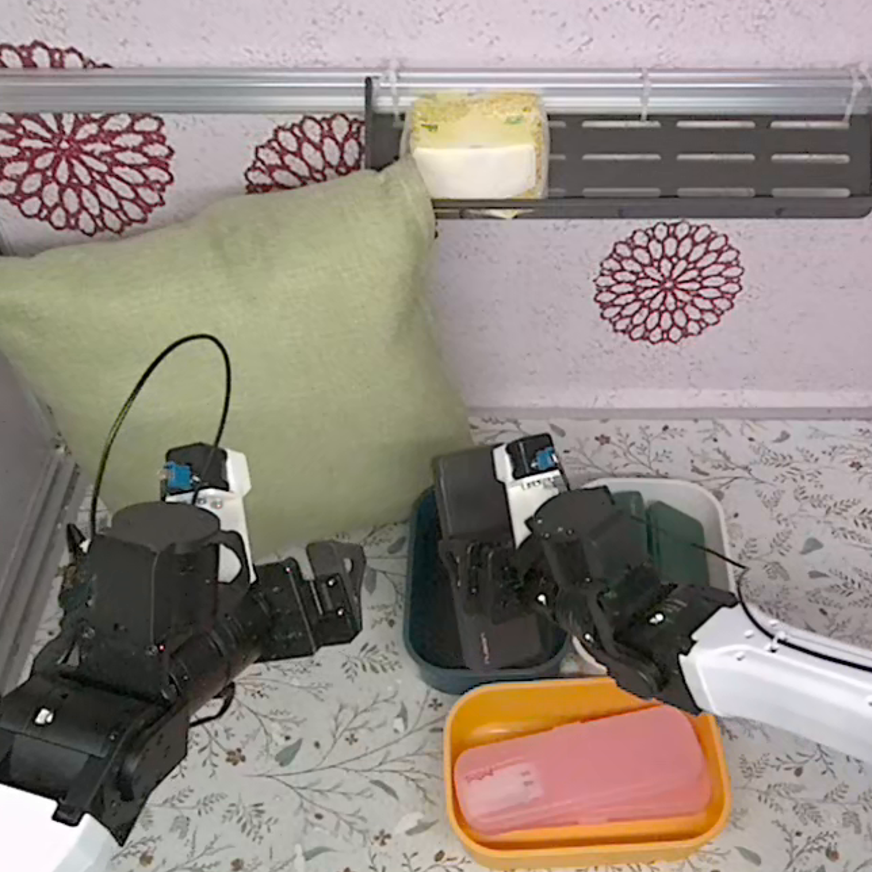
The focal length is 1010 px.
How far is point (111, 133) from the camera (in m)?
0.996
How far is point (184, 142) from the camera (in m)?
1.003
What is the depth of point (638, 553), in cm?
102.9
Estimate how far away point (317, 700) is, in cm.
99.4
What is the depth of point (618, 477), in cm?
118.2
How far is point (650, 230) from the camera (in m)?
1.101
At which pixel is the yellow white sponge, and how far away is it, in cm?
(466, 144), 92.1 cm
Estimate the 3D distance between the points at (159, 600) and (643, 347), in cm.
82.6
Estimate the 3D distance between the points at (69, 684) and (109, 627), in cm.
3.5
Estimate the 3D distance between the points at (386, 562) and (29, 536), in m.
0.439
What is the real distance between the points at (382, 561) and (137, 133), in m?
0.499
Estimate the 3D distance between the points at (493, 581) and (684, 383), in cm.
57.1
